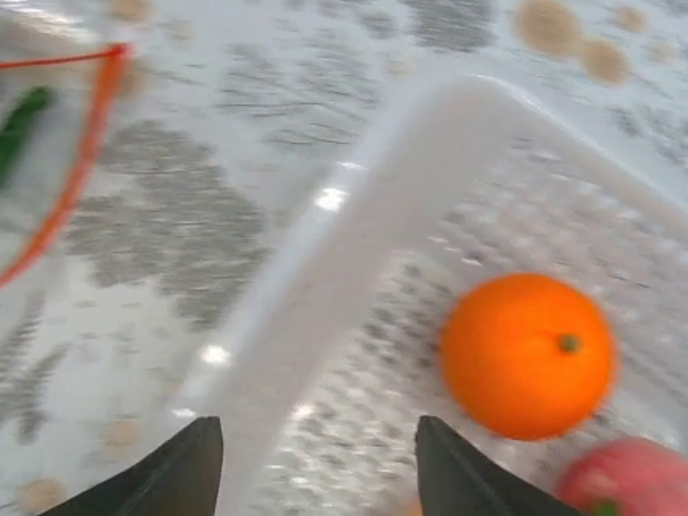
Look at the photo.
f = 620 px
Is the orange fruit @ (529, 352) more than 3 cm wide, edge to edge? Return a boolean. True
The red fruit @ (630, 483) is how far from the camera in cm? 26.6
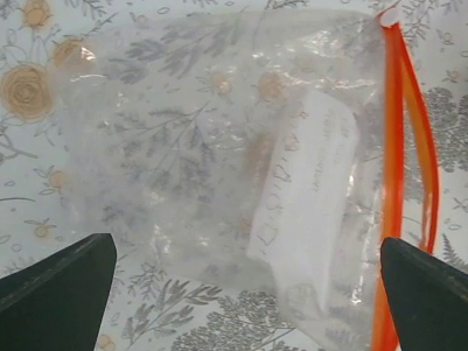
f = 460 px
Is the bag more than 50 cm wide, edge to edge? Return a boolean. False
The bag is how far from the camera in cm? 34.2
